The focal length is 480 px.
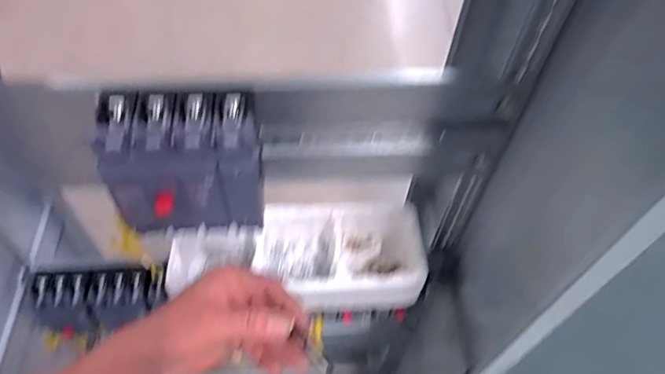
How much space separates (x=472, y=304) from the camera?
76.4 cm

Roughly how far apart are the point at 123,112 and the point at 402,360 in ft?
3.09

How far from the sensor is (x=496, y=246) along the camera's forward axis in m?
0.74

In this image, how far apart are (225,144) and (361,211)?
287 millimetres

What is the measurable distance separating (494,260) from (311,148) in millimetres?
372

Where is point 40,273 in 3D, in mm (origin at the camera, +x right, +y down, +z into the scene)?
(-417, 124, 690)

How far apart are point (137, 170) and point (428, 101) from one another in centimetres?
29.8

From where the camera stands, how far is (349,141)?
54.0 cm

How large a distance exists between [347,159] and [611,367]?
0.79 meters

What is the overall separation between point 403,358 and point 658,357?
0.51 m

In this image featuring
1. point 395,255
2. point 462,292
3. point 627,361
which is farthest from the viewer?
point 627,361

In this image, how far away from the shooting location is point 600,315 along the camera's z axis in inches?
40.63

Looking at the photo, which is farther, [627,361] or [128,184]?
[627,361]

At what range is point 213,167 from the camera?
449mm

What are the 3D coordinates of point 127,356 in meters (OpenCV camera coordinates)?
(-0.161, 0.133, 0.381)

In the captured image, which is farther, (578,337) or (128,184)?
(578,337)

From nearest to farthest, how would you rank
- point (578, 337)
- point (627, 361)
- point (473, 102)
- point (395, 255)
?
point (473, 102) → point (395, 255) → point (627, 361) → point (578, 337)

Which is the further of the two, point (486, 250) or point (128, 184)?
point (486, 250)

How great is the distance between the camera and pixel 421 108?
0.52 meters

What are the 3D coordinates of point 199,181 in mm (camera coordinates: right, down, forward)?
(-125, -6, 453)

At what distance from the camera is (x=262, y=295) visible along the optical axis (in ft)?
1.31

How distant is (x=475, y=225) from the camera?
2.534 ft

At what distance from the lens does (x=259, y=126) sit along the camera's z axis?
0.51m
